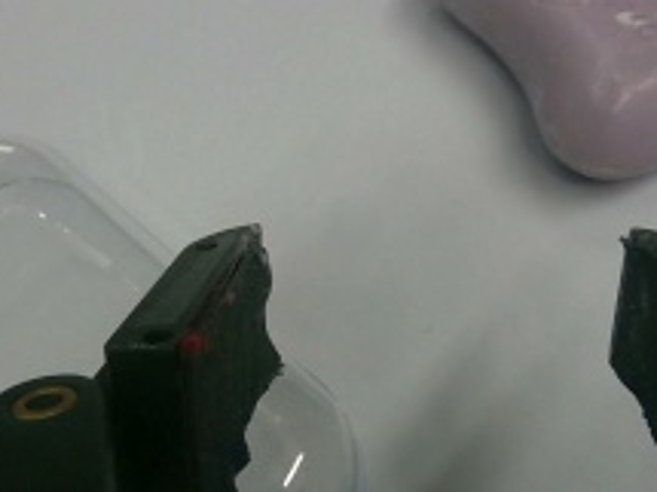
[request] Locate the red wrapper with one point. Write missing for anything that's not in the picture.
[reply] missing
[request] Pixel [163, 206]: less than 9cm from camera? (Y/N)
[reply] N
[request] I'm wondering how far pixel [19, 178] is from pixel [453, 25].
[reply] 13.1cm
